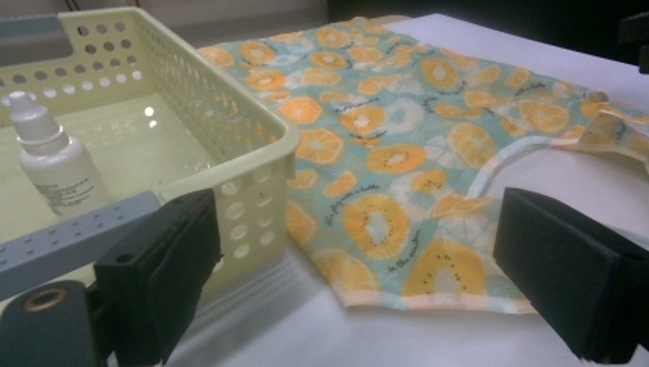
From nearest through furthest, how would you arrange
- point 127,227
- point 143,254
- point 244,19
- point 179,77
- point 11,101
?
point 143,254
point 127,227
point 11,101
point 179,77
point 244,19

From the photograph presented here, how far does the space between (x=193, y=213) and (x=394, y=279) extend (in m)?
0.137

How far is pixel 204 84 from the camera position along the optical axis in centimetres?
22.7

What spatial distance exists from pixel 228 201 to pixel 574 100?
36.3 centimetres

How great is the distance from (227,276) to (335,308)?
2.38 inches

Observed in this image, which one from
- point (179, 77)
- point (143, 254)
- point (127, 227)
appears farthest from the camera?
point (179, 77)

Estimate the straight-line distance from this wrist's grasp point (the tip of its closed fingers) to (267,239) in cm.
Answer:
8.1

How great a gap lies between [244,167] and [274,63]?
31.9 cm

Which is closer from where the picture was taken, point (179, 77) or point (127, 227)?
point (127, 227)

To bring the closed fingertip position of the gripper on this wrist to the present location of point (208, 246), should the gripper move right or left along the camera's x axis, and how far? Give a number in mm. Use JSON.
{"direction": "left", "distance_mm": 41}

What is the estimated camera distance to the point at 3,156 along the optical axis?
0.858 feet

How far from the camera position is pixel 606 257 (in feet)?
0.205

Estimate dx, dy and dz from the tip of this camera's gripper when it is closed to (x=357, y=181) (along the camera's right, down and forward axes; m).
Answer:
(0.015, -0.009, 0.133)

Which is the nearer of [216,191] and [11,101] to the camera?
[216,191]

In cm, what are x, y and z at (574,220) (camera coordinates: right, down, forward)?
(5.6, 0.8, 7.3)

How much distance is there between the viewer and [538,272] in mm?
80

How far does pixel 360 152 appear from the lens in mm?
278

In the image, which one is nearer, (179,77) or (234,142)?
(234,142)

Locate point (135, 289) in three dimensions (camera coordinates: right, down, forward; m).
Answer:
(-0.034, 0.019, 0.060)

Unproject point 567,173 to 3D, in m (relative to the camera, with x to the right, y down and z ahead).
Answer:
(0.203, -0.009, 0.276)

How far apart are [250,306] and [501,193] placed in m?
0.197

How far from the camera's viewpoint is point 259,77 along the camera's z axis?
38.6cm

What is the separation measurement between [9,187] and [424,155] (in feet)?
1.005

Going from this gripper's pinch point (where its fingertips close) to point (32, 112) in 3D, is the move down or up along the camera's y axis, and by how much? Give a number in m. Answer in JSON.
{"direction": "up", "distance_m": 0.043}

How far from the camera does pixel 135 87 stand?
1.107ft

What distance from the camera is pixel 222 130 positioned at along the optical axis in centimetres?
22.8

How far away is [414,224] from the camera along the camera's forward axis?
0.217 m
